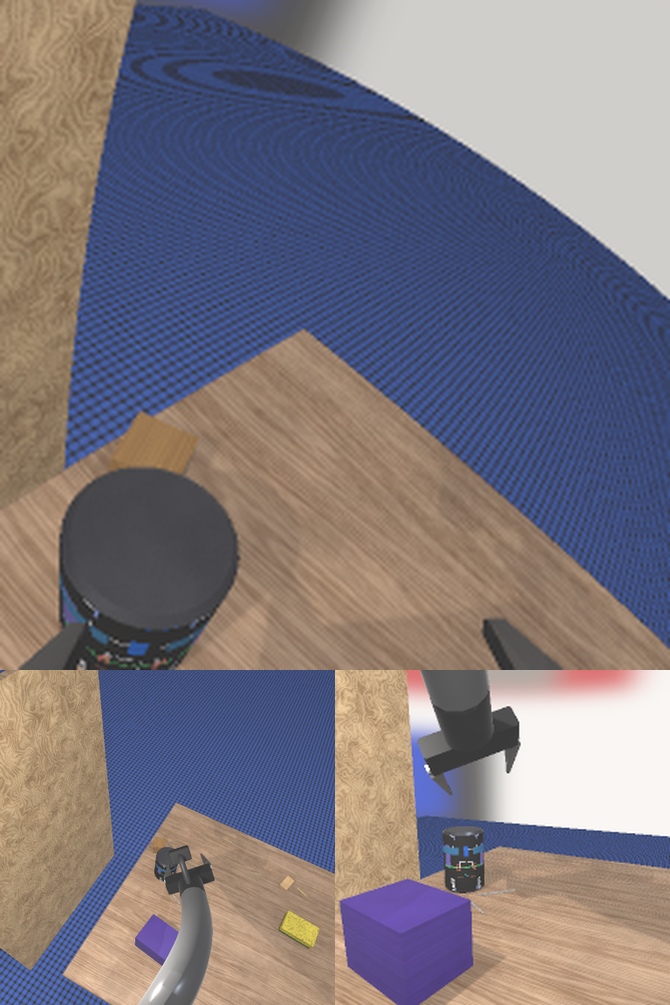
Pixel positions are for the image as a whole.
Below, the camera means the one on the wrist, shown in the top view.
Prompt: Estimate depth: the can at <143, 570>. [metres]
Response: 0.192 metres

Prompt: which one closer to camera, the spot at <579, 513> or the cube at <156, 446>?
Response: the cube at <156, 446>

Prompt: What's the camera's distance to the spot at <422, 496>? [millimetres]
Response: 432 millimetres

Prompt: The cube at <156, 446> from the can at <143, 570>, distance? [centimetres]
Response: 13.3 centimetres

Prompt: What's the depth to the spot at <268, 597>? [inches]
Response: 12.5 inches

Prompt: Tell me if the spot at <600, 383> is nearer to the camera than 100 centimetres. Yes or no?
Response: no

